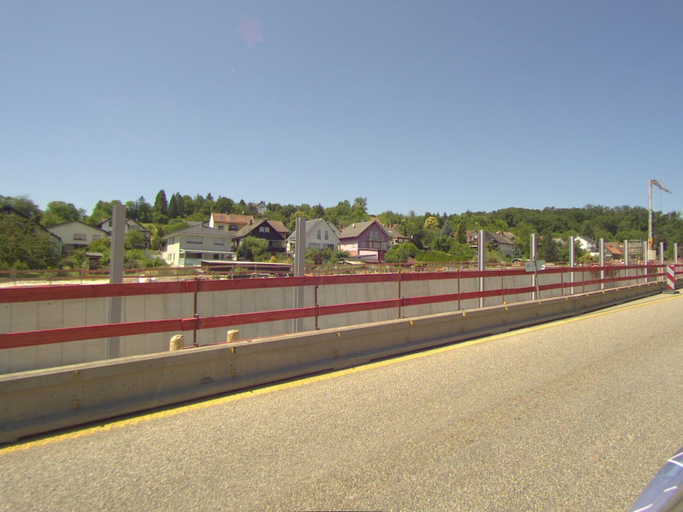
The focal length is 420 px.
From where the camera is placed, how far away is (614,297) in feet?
43.9

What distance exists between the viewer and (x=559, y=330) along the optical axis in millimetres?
8600

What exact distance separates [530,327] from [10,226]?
59559mm

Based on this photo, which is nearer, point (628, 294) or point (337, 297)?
point (628, 294)

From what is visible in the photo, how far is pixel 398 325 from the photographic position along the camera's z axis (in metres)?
43.7

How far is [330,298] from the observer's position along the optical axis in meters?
40.6

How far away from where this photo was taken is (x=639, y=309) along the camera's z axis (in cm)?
1190

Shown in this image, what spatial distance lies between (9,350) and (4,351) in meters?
0.19

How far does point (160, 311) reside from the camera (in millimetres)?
30890

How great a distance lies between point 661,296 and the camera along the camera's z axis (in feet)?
51.8

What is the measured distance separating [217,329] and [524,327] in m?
28.3

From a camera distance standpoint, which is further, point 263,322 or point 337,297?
point 337,297

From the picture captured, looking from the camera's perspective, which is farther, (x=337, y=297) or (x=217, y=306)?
(x=337, y=297)

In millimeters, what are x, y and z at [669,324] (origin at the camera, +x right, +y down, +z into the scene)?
(7170, 1444, 9264)

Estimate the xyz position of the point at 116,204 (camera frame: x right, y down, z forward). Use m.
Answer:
(-5.06, -1.11, 9.51)

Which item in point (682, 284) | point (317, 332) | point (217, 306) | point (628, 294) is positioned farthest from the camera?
point (317, 332)

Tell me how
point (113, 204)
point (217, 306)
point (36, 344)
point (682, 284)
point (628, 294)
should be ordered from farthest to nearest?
point (217, 306) > point (36, 344) > point (682, 284) > point (628, 294) > point (113, 204)

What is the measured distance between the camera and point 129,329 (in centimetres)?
2931

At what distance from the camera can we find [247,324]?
34955 millimetres

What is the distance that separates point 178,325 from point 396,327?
21.5 metres

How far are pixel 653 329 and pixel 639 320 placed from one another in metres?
1.45

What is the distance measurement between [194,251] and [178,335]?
4481 centimetres

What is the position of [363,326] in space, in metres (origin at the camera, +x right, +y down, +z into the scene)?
(2.12, 6.78, 42.28)
